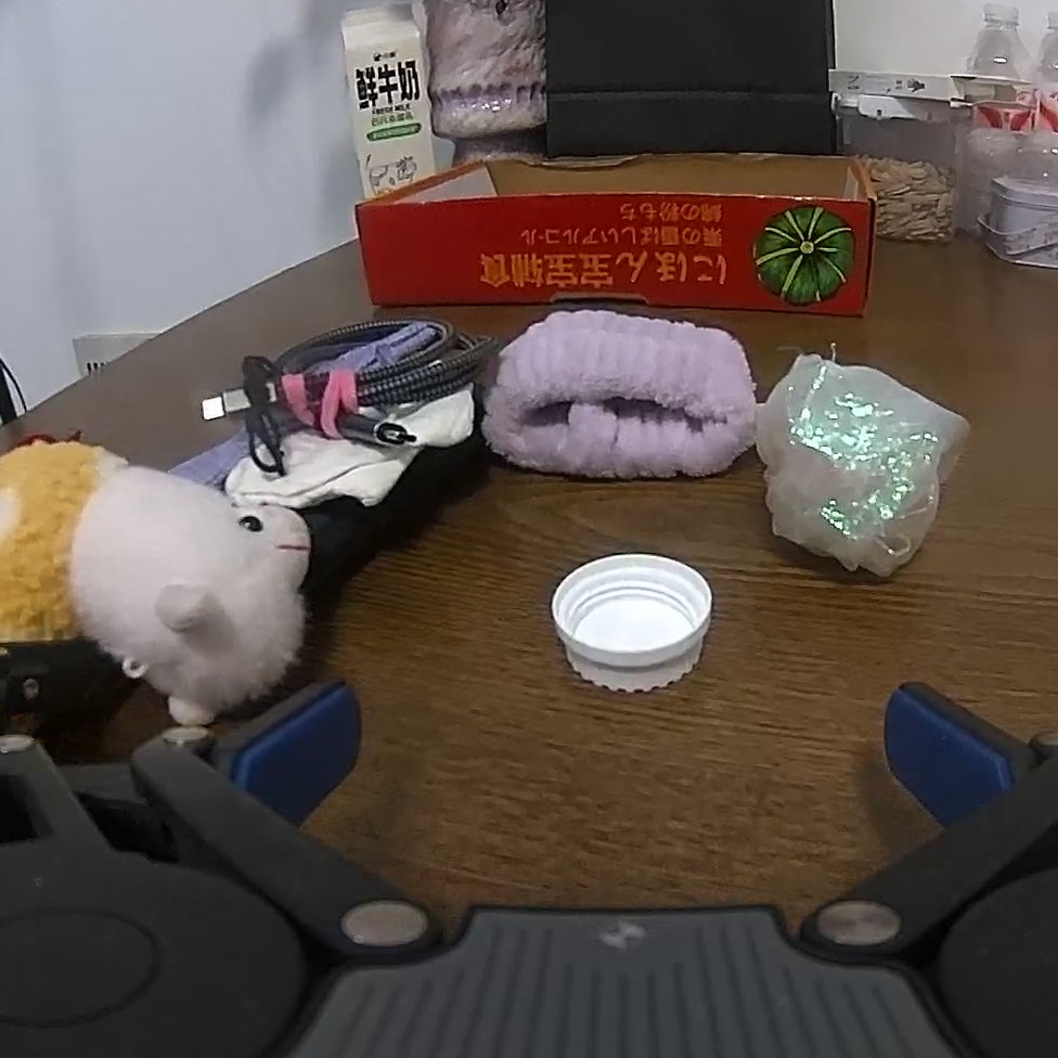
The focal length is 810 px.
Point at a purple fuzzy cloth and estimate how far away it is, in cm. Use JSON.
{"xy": [596, 392], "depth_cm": 28.5}
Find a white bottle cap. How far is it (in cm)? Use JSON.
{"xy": [632, 617], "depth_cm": 20.6}
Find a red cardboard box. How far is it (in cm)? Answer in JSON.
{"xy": [662, 231], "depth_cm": 45.2}
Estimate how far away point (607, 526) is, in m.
0.27
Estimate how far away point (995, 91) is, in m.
0.54
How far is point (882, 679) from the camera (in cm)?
20.1
